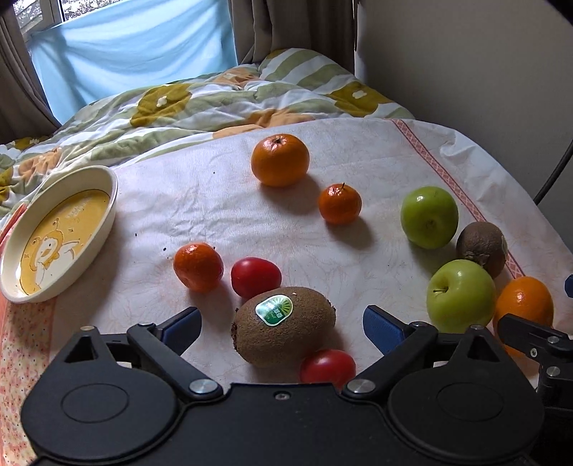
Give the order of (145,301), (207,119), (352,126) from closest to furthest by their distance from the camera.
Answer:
(145,301) < (352,126) < (207,119)

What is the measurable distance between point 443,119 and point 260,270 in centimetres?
96.0

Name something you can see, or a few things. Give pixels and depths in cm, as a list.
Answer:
- stickered kiwi [287,333]: 14.4 cm
- red tomato [328,366]: 14.1 cm
- small mandarin [339,203]: 21.8 cm
- cream bowl [111,201]: 22.3 cm
- striped quilt [215,97]: 72.8 cm
- white cloth [215,201]: 26.2 cm

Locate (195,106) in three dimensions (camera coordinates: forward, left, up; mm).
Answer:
(728, 273, 452)

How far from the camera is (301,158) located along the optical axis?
25.1 cm

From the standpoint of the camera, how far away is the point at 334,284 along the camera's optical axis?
0.201 meters

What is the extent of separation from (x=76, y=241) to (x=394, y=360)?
0.313 meters

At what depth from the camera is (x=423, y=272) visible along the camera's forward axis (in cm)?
20.1

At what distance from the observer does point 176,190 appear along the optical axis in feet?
0.906

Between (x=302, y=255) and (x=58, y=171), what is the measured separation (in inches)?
36.36

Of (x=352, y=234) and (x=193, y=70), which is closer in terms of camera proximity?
(x=352, y=234)

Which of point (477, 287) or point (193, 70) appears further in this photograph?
point (193, 70)

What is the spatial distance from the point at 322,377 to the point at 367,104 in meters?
0.813

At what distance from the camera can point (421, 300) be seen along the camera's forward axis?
0.187 meters

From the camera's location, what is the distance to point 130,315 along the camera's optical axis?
0.622 feet

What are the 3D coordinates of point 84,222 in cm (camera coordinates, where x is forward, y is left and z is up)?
(25.0, 23.2, 3.1)

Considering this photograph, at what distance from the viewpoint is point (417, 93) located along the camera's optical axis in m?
0.832

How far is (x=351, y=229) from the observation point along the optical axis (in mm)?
232
